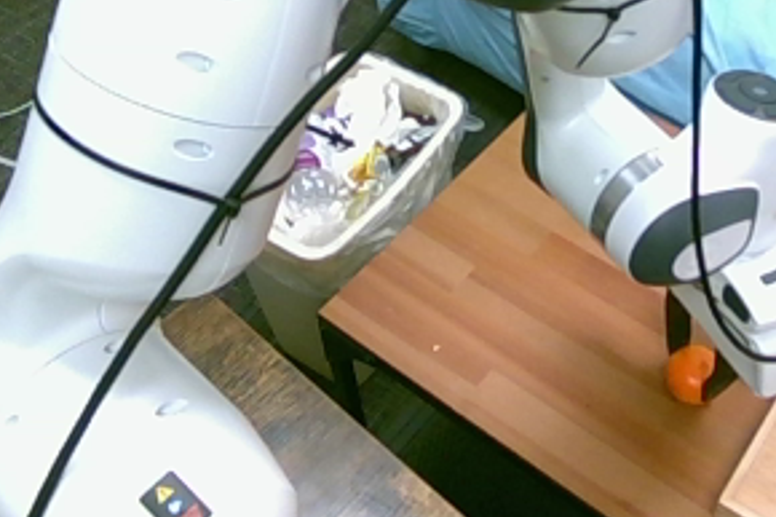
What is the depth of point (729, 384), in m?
0.953
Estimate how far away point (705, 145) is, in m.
0.757
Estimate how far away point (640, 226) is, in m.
0.746
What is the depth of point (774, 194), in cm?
79.4
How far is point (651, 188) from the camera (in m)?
0.749
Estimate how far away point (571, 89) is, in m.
0.762
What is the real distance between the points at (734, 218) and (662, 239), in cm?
5.5
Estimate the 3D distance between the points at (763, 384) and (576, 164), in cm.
24.5
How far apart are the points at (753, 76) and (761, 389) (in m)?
0.260
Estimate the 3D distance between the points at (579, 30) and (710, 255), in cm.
24.9
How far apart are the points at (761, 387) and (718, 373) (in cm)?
8.4
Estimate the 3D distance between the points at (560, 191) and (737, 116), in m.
0.143
